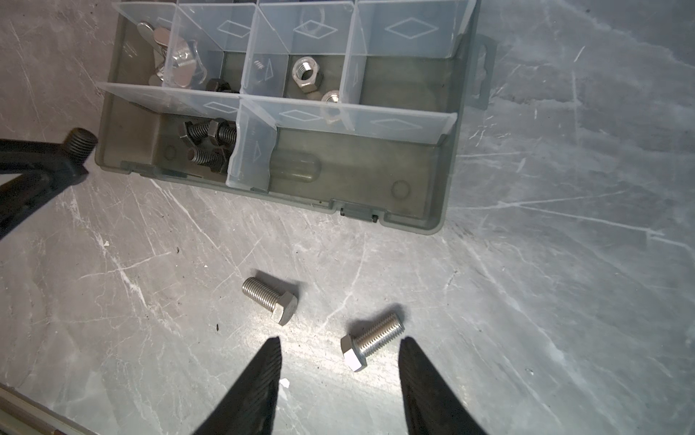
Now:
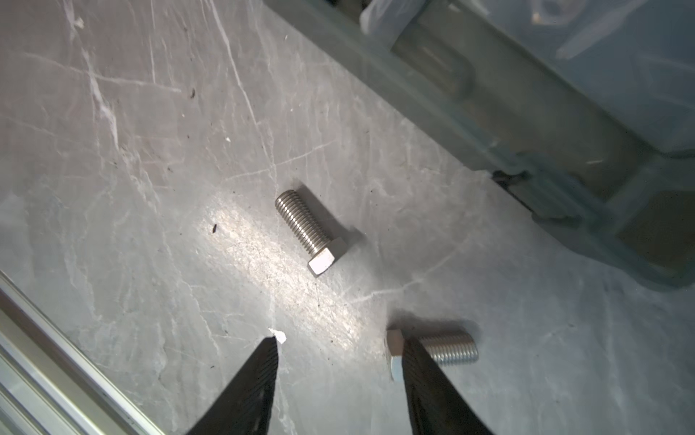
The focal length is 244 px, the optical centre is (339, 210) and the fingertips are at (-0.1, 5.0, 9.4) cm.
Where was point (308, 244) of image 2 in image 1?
[268, 306]
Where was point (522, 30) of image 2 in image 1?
[329, 126]
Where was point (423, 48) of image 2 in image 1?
[288, 158]
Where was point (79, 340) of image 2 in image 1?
out of view
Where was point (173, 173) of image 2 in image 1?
[182, 304]
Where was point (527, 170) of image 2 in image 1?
[342, 206]
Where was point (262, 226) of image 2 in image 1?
[244, 310]
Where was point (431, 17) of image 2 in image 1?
[284, 141]
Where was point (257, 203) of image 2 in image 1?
[236, 296]
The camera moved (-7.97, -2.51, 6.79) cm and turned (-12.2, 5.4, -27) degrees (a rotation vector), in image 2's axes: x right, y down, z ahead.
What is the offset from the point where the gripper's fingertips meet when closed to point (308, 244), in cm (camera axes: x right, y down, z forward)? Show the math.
Match in image 1: (268, 306)
Lens distortion: small
Without the rotation = (268, 306) rotated by (12.2, -5.4, 27) degrees = (222, 207)
Disparity in x = 222 − 308 = -86 px
Pixels from centre = 222 − 339 = -117 px
Depth = (focal length × move right − pixels from centre × move ahead) / disparity = (244 × (-7.97) − (-117) × 6.79) / (-86) = (-1944.68 − (-794.43)) / (-86) = -1150.25 / (-86) = 13.4 cm
Right of the camera ≈ -1.7 cm
Down from the camera ≈ 1.7 cm
Offset = (right, down, depth) − fingertips = (-1.7, 1.7, 13.4) − (-0.1, 5.0, 9.4) = (-1.6, -3.3, 4.0) cm
Between the fingers? no
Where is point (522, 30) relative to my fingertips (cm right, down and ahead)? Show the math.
Match in image 1: (329, 126)
Lens distortion: small
Without the rotation = (329, 126) rotated by (12.2, -5.4, 27) degrees = (361, 64)
Disparity in x = 361 − 522 = -161 px
Pixels from centre = 361 − 339 = 22 px
Depth = (focal length × move right − pixels from centre × move ahead) / disparity = (244 × (-7.97) − 22 × 6.79) / (-161) = (-1944.68 − 149.38) / (-161) = -2094.06 / (-161) = 13.0 cm
Right of the camera ≈ 9.8 cm
Down from the camera ≈ -9.0 cm
Offset = (right, down, depth) − fingertips = (9.8, -9.0, 13.0) − (-0.1, 5.0, 9.4) = (9.9, -14.0, 3.6) cm
Between the fingers? no
